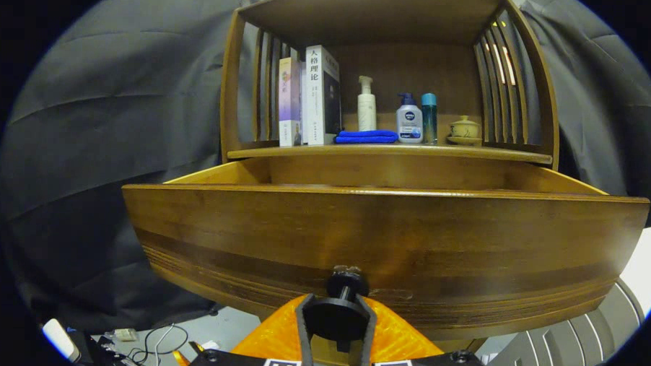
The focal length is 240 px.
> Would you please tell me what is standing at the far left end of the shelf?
It is a book with a pale purple and cream spine.
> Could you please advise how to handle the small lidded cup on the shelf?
Gently, keeping the lid steady.
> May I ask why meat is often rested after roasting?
So it keeps its juices.
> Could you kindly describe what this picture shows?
A wooden cabinet with an open drawer stands before dark fabric, with books, toiletry bottles, a folded cloth and a lidded cup on its shelf, and an orange gripper in front.
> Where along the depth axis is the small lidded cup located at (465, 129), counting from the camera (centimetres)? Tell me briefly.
Roughly 48 cm from the viewpoint.
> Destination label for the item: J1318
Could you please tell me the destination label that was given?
J1318
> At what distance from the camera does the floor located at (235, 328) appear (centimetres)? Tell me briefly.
Close to 82 cm.
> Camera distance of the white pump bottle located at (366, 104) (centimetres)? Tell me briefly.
Around 54 cm.
